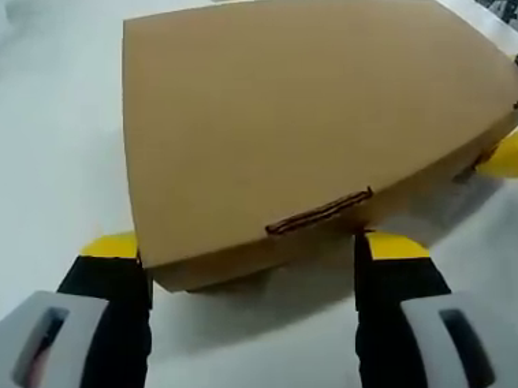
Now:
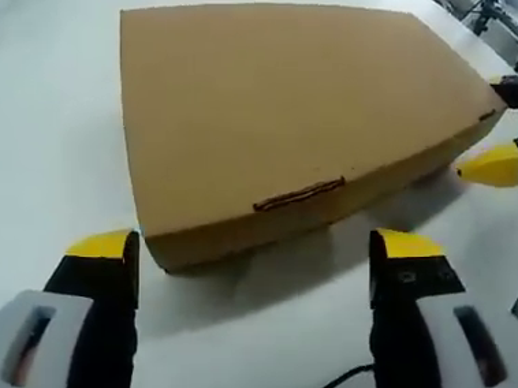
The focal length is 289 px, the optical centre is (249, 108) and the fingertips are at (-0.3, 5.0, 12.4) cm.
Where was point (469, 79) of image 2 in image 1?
[501, 67]
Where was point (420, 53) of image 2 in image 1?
[445, 42]
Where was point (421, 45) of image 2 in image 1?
[446, 33]
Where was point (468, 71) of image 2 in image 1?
[499, 58]
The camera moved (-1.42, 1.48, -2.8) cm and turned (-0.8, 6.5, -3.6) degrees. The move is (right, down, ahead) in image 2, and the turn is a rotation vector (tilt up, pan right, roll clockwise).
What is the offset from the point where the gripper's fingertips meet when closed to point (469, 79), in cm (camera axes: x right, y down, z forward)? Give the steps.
In image 1: (501, 67)
Lens distortion: too large to triangulate
Depth by eye ≈ 19.9 cm
Right of the camera ≈ 19.4 cm
Down from the camera ≈ -2.5 cm
From the fingertips = (right, down, depth) - fingertips = (19.4, -2.5, 19.9) - (-0.3, 5.0, 12.4) = (19.7, -7.5, 7.5) cm
Would closing now pinch that exact spot? no
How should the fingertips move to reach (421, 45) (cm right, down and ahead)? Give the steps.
In image 1: (446, 33)
Lens distortion: too large to triangulate
Depth by eye ≈ 22.0 cm
Right of the camera ≈ 15.3 cm
Down from the camera ≈ -5.5 cm
From the fingertips = (right, down, depth) - fingertips = (15.3, -5.5, 22.0) - (-0.3, 5.0, 12.4) = (15.6, -10.5, 9.6) cm
Would closing now pinch that exact spot? no
